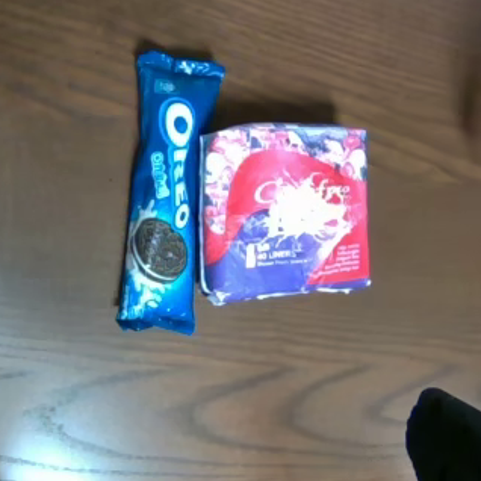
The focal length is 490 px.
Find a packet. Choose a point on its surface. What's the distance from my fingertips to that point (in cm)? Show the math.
Where the fingertips would meet: at (166, 417), depth ≈ 9.5 cm
Packet: at (179, 82), depth ≈ 33.9 cm
Forward = object depth - fingertip depth = 33.9 - 9.5 = 24.4 cm
Right of the fingertips ≈ 0.6 cm
Down from the fingertips ≈ -14.5 cm
Total distance = √(forward² + right² + down²) = √(24.4² + 0.6² + (-14.5)²) = 28.4 cm
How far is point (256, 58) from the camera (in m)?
0.385
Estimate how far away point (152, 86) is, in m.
0.336
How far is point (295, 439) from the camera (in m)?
0.434
